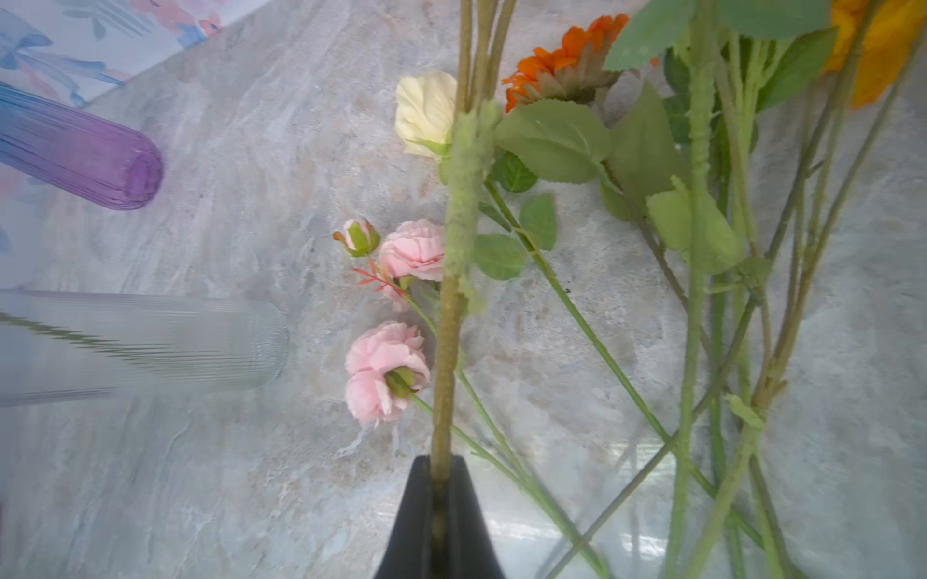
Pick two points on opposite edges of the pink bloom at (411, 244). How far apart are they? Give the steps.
Physical span ≈ 3.9 cm
Endpoints: (410, 274), (413, 221)
Span in pixels = √((413 − 410)² + (274 − 221)²) = 53 px
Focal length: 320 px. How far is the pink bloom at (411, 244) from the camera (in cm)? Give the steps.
Distance from the camera = focal length × physical span ÷ span in pixels = 320 × 3.9 ÷ 53 = 23.5 cm
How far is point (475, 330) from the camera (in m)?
0.268
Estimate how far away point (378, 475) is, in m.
0.282
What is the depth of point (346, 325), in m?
0.314
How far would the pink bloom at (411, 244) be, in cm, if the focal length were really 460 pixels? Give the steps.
Distance from the camera = focal length × physical span ÷ span in pixels = 460 × 3.9 ÷ 53 = 33.8 cm
